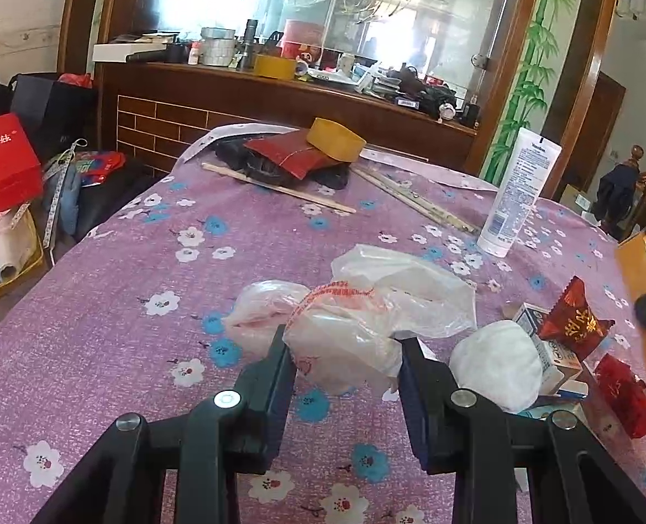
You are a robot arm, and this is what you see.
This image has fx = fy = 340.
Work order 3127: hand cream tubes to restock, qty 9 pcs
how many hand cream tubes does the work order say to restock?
9 pcs

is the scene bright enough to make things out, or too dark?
bright enough

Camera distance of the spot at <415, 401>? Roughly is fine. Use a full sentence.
The spot at <415, 401> lies at roughly 3 inches from the camera.

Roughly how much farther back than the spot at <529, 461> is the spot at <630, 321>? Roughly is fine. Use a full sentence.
The spot at <630, 321> is farther from the camera than the spot at <529, 461> by 10 inches.

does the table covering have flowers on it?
yes, it does

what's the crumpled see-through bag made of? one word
plastic

